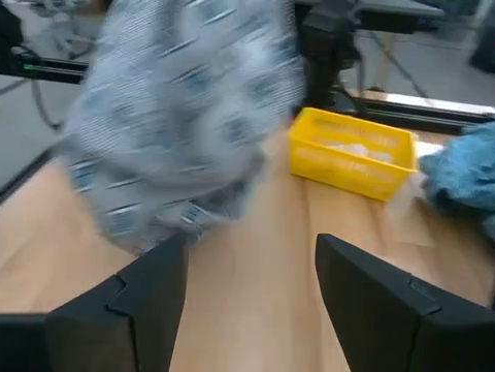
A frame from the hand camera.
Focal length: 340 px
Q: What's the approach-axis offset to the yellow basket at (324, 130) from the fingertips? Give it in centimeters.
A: 39.6cm
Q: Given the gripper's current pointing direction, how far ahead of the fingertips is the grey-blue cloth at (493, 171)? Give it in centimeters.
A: 25.4cm
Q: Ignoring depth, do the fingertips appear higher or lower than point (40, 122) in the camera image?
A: lower
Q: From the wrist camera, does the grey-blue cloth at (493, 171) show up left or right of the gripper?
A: right
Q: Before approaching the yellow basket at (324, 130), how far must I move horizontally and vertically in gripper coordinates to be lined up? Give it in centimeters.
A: right: 13.3cm, down: 3.7cm
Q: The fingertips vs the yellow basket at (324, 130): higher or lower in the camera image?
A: lower
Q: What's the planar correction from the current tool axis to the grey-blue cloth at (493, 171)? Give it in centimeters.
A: right: 28.3cm, down: 5.4cm
